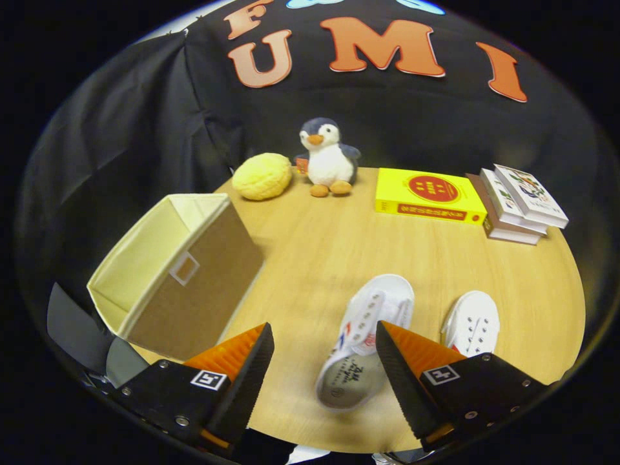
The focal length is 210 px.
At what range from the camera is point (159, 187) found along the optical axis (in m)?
0.82

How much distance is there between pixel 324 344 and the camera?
0.839ft

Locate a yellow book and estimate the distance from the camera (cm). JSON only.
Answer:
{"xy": [429, 194], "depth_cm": 41.8}

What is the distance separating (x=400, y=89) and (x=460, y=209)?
1.495ft

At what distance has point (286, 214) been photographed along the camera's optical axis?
51.2 cm

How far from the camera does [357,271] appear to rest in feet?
1.13

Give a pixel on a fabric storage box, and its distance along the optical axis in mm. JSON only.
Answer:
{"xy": [178, 271], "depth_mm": 211}

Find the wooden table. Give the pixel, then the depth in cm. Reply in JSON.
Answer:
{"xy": [314, 258], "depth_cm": 38.6}

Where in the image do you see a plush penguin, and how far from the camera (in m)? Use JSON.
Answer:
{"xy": [327, 158], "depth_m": 0.491}

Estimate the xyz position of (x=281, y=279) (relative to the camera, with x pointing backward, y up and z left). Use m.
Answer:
(-0.363, -0.094, 0.051)

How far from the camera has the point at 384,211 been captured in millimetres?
447

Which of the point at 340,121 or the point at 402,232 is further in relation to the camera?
the point at 340,121

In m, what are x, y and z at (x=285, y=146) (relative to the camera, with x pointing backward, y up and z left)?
(-0.842, 0.426, 0.108)

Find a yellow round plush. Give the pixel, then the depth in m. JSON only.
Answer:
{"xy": [262, 175], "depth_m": 0.513}

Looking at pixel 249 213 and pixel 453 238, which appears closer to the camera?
pixel 453 238

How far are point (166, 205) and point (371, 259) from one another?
40.7cm

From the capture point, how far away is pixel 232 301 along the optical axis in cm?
31.6

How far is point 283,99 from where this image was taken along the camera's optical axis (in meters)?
0.66

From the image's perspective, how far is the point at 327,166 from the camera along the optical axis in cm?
49.7

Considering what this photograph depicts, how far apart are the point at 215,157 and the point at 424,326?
1.11 metres

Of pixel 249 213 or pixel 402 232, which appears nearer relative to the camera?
pixel 402 232

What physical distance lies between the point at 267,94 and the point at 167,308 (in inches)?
34.02
